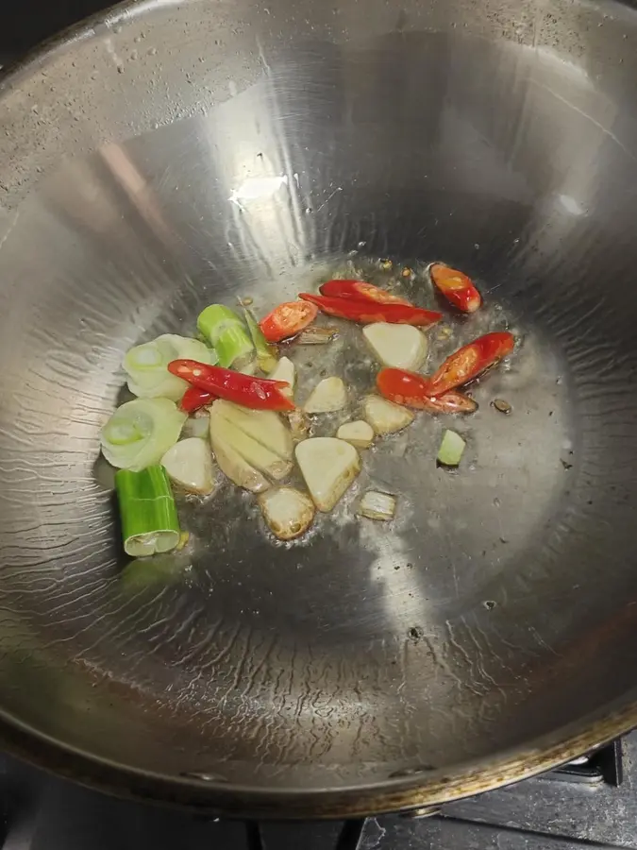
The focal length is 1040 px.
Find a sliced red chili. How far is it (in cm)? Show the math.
Location: (373, 311)
Endpoints: (299, 296), (439, 320)
Apparent size = √((439 - 299)² + (320 - 296)²) = 142 px
Actual size ≈ 4.7 cm
Depth = focal length × actual size / apparent size = 1040 × 4.7 / 142 = 34.4 cm
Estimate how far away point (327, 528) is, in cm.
31.9
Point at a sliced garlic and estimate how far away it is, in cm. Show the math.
Location: (327, 468)
Endpoints: (324, 437), (331, 509)
Apparent size = √((331 - 324)² + (509 - 437)²) = 72 px
Actual size ≈ 2.2 cm
Depth = focal length × actual size / apparent size = 1040 × 2.2 / 72 = 31.8 cm
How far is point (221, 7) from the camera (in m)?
0.349
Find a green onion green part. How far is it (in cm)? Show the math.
Location: (147, 512)
Endpoints: (140, 472), (154, 553)
Apparent size = √((154 - 140)² + (553 - 472)²) = 82 px
Actual size ≈ 2.5 cm
Depth = focal length × actual size / apparent size = 1040 × 2.5 / 82 = 31.7 cm
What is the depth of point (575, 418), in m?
0.329
